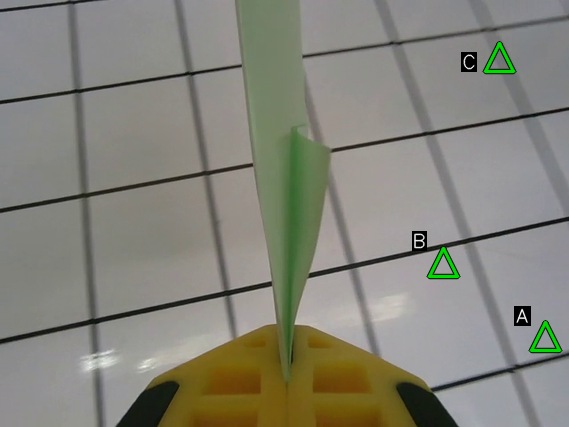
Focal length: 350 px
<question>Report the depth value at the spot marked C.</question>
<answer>34.1 cm</answer>
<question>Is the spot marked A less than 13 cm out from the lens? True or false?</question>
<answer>false</answer>
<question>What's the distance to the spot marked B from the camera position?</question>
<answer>28.2 cm</answer>
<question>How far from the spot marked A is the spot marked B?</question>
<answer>9.4 cm</answer>
